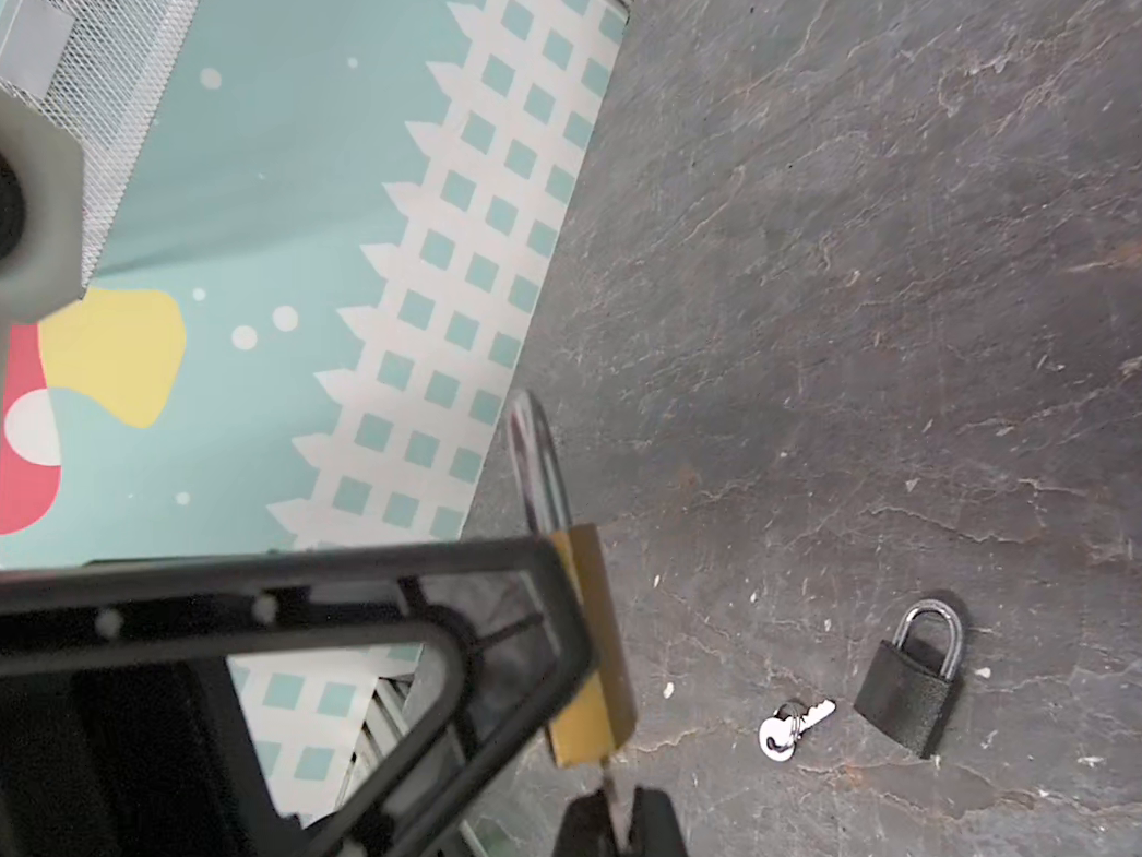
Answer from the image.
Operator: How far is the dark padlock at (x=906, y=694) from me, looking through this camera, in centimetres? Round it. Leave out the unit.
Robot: 27
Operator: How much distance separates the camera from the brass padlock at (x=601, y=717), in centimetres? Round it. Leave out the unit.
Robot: 8
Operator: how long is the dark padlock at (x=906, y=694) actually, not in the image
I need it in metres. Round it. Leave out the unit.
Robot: 0.05
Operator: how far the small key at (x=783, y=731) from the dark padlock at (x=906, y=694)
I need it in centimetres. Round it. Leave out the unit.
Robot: 7
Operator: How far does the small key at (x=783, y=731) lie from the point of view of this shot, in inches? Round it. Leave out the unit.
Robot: 12
